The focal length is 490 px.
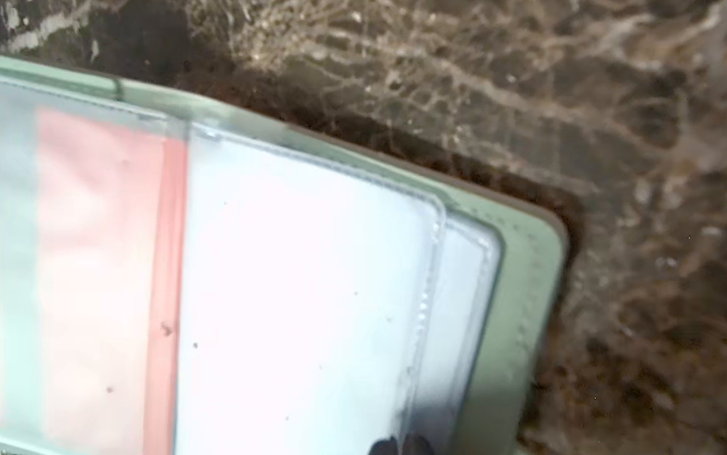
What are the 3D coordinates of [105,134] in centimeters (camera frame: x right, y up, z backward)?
(-5.5, 1.9, -10.7)

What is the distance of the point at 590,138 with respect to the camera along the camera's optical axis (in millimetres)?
74

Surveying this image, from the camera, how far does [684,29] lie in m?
0.06

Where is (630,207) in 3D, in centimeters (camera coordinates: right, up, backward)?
(4.2, 0.3, -7.3)

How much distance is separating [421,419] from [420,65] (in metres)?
0.06

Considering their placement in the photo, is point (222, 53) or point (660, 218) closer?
point (660, 218)

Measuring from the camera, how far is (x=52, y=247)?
0.390ft

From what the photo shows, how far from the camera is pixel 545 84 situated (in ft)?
0.25

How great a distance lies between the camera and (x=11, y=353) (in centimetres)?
13.1

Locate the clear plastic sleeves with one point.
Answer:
(307, 308)

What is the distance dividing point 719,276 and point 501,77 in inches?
1.70

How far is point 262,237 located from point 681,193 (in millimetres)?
77

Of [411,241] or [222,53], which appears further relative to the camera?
[222,53]

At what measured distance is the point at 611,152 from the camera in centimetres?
7.3

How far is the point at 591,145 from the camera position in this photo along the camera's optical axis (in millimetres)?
74

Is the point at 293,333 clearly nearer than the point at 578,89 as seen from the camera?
No

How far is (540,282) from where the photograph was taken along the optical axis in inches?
3.14

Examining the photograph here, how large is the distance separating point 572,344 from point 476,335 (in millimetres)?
16
